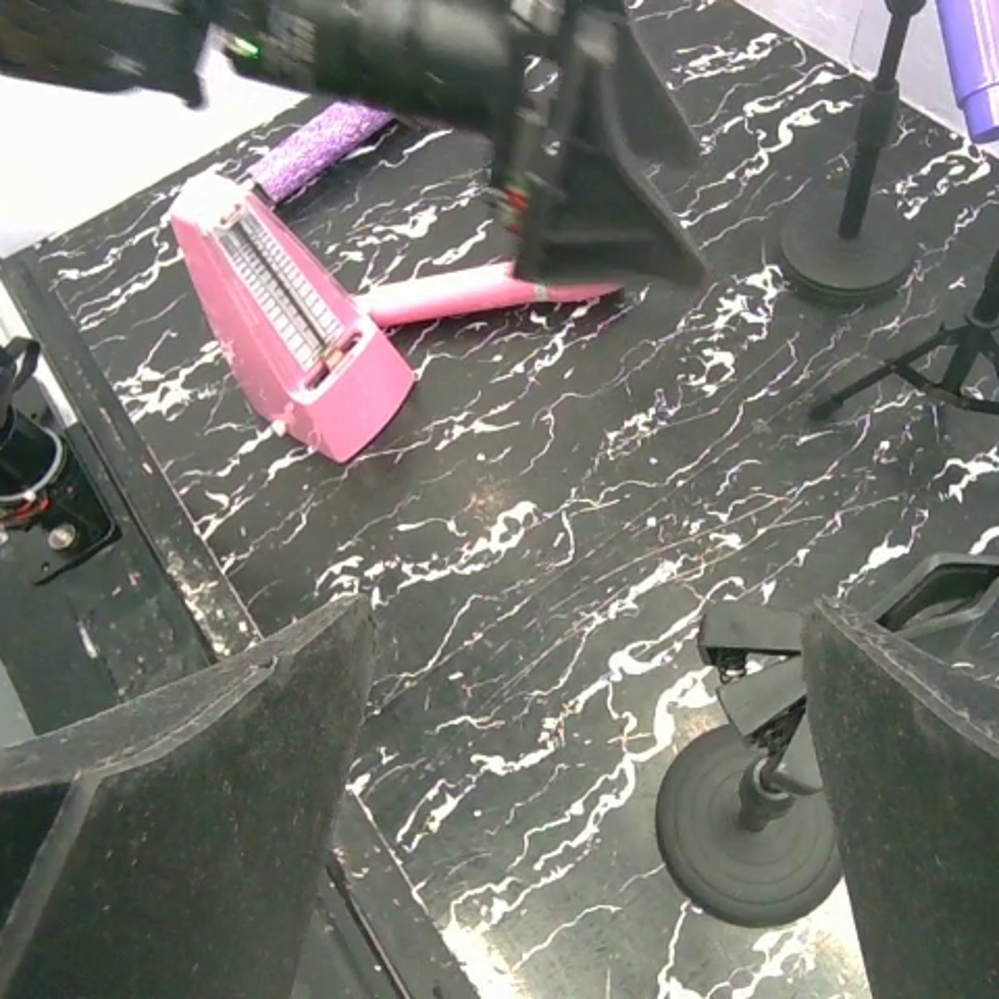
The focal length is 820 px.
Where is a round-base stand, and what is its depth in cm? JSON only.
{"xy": [760, 879], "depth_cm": 43.9}
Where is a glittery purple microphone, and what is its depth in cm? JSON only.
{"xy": [325, 140], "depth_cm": 74.5}
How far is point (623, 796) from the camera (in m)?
0.482
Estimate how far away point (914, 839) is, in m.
0.097
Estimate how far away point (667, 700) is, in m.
0.505
